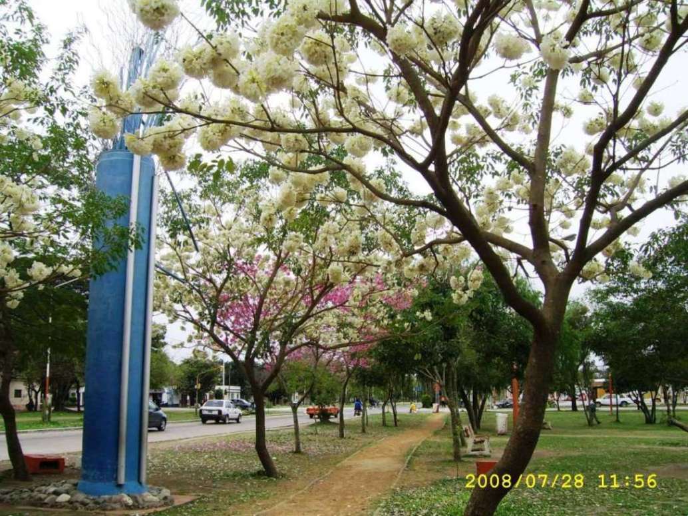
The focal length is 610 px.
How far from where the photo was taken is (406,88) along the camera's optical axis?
489 centimetres

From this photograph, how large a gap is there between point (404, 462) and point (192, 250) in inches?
265

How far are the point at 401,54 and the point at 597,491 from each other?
774 centimetres

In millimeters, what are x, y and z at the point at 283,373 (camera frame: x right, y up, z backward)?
(-2167, -4143, -22125)

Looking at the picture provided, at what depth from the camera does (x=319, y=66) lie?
12.8ft

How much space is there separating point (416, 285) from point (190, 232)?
475cm

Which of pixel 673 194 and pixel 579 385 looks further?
pixel 579 385

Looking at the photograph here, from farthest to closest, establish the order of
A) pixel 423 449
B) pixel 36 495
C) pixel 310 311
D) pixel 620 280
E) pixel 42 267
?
pixel 423 449, pixel 620 280, pixel 310 311, pixel 36 495, pixel 42 267

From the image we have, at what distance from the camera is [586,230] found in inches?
175

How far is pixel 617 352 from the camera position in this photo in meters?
17.3

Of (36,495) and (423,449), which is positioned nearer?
(36,495)

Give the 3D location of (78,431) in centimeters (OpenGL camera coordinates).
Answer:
(-1025, -667, -2370)

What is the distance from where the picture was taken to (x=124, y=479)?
8.22 metres

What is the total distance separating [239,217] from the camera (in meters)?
11.2

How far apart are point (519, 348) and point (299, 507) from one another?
33.0 ft

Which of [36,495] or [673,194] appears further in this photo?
[36,495]

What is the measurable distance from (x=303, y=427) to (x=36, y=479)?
1963 centimetres

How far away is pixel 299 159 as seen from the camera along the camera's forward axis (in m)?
4.85

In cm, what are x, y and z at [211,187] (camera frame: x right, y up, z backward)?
(-231, 124, -1077)

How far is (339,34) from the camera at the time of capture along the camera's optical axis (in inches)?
190

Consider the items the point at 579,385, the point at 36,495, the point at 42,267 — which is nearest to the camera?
the point at 42,267

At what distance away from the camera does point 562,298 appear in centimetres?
454

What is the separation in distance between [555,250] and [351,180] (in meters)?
2.45
